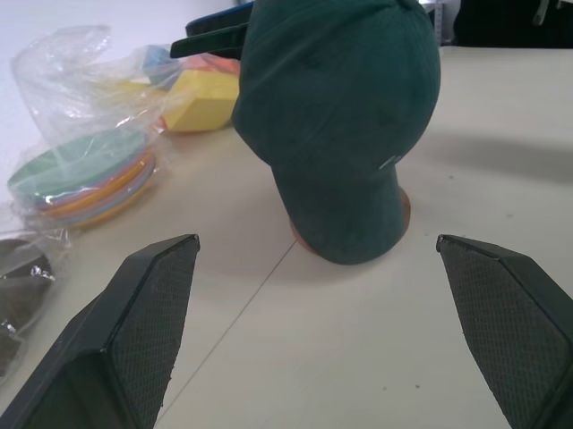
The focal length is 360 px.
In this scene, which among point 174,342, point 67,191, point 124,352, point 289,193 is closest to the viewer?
point 124,352

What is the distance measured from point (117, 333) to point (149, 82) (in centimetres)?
63.6

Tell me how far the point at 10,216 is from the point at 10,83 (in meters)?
0.203

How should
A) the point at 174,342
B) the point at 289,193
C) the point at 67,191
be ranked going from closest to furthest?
1. the point at 174,342
2. the point at 289,193
3. the point at 67,191

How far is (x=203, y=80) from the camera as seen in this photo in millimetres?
550

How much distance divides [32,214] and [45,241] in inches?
1.69

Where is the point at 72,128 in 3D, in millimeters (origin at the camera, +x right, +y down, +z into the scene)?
(-321, -129, 517)

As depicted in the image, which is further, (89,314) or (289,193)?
(289,193)

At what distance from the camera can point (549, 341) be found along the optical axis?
61mm

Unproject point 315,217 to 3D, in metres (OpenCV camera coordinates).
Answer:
(0.024, 0.002, 0.320)

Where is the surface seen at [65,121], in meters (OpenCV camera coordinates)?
(-0.331, -0.139, 0.519)

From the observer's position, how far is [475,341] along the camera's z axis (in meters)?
0.085

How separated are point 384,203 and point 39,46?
54.8 cm

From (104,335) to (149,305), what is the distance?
0.50 inches

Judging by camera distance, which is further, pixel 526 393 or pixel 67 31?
pixel 67 31

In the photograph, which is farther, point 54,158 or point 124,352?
point 54,158

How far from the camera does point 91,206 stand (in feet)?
1.588

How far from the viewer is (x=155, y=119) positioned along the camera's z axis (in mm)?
529

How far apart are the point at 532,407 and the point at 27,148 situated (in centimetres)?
69.9

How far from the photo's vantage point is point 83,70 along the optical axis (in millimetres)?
563

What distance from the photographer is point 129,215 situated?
0.505 meters

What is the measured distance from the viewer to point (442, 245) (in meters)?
0.104

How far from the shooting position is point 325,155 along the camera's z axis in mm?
250
